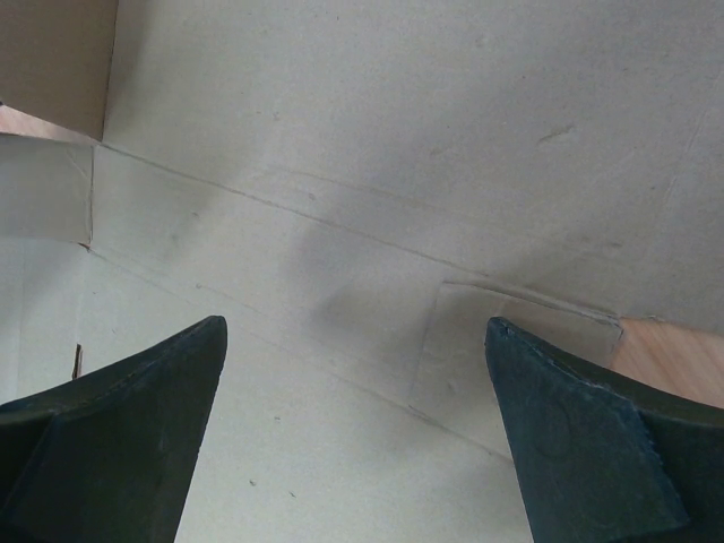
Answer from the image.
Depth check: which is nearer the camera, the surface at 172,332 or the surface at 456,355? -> the surface at 456,355
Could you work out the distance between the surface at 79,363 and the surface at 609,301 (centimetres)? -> 27.7 cm
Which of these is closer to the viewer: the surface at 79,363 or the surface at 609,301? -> the surface at 609,301
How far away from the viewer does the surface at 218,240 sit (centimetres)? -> 20.0 cm
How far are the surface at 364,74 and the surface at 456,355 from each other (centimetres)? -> 10.7 cm
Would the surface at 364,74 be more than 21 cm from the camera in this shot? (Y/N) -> N
